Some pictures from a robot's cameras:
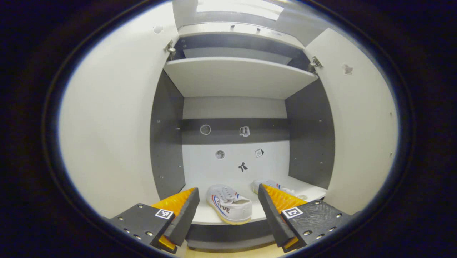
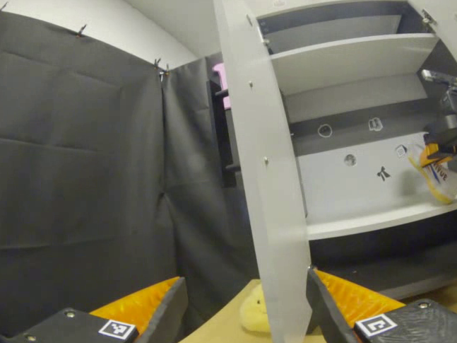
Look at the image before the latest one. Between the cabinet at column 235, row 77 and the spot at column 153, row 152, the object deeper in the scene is the cabinet at column 235, row 77.
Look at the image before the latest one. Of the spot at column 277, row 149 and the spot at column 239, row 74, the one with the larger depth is the spot at column 277, row 149.
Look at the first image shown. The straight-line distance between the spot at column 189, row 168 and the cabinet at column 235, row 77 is 0.474m.
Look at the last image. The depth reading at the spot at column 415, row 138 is 0.482m.
